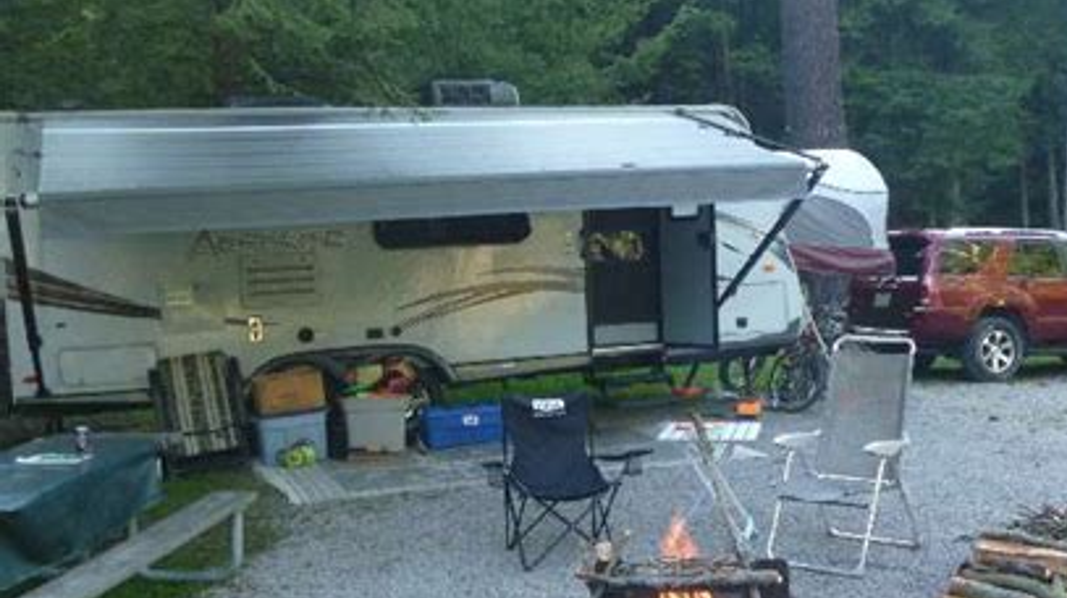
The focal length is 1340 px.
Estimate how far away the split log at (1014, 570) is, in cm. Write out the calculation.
Endpoints: (966, 563), (1052, 576)
Physical size ≈ 39.1 cm
Apparent size = sqrt((1052 - 966)^2 + (576 - 563)^2) = 87 px
Distance = focal length * physical size / apparent size = 1340 * 39.1 / 87 = 602.2 cm
